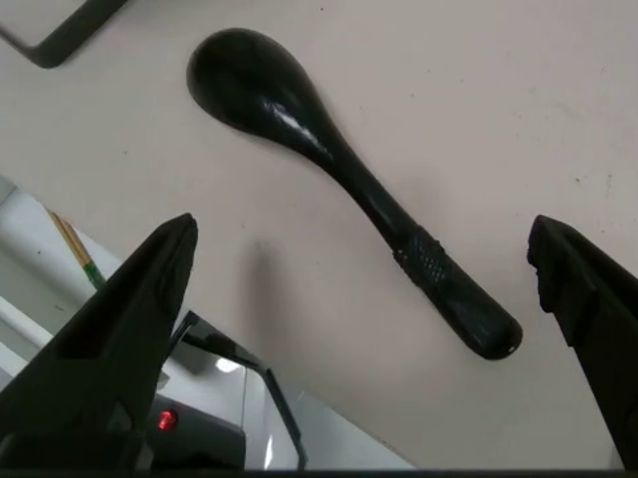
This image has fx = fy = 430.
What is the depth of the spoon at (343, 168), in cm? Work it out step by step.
True span ≈ 16.1 cm
Edge pixels: (203, 42), (522, 328)
Apparent span = √((522 - 203)² + (328 - 42)²) = 428 px
Distance from the camera = focal length × true span / apparent span = 430 × 16.1 / 428 = 16.2 cm
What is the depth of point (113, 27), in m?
0.185
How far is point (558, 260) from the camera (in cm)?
10.5
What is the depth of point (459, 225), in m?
0.171
